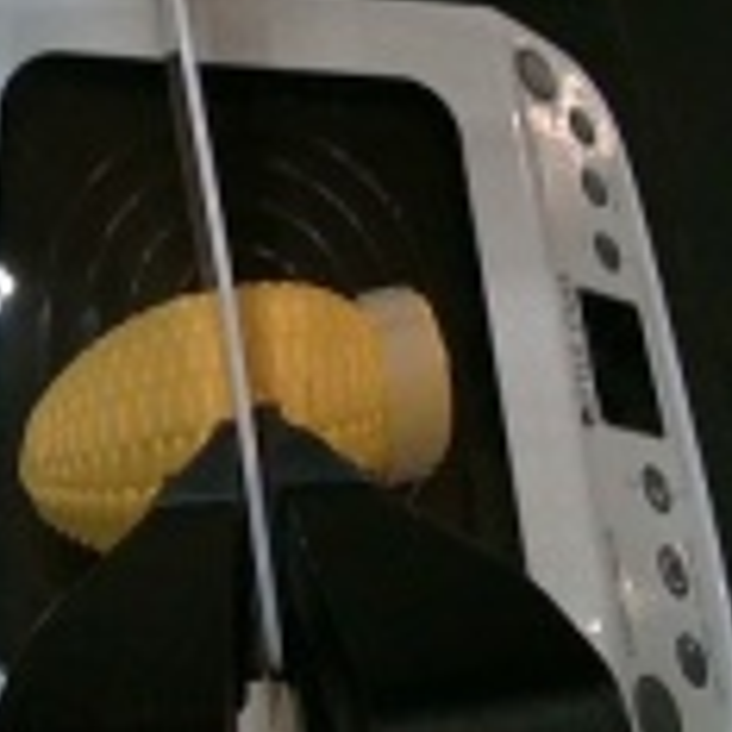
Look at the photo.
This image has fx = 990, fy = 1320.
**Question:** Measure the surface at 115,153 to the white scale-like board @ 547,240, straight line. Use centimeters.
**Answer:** 9.5 cm

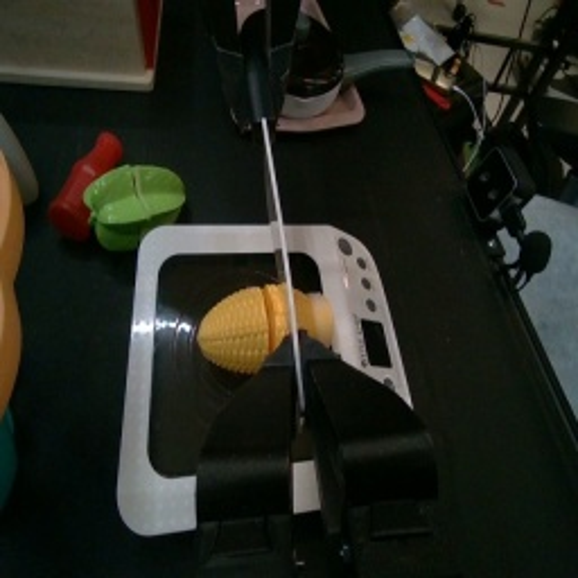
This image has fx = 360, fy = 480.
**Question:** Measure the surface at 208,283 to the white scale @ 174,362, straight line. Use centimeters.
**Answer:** 4.4 cm

